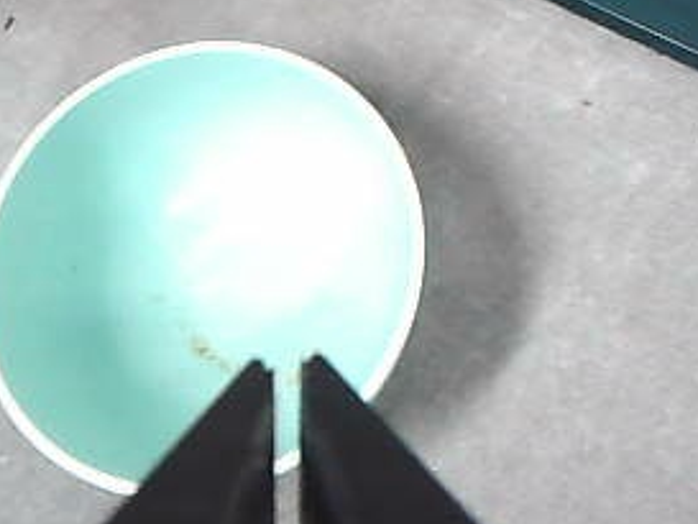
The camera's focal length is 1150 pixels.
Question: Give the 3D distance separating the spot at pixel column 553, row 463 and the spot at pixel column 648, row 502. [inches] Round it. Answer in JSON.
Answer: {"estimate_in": 1}

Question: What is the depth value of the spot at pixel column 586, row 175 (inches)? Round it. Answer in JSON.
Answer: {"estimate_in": 13}

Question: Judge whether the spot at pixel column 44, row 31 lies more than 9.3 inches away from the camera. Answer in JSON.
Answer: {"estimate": true}

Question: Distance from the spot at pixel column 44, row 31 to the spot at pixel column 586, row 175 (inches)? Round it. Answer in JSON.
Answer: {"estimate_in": 7}

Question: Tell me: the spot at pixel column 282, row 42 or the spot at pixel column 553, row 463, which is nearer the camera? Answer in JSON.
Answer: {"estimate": "spot at pixel column 553, row 463"}

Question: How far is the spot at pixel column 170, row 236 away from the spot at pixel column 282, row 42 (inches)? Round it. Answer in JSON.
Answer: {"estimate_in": 3}

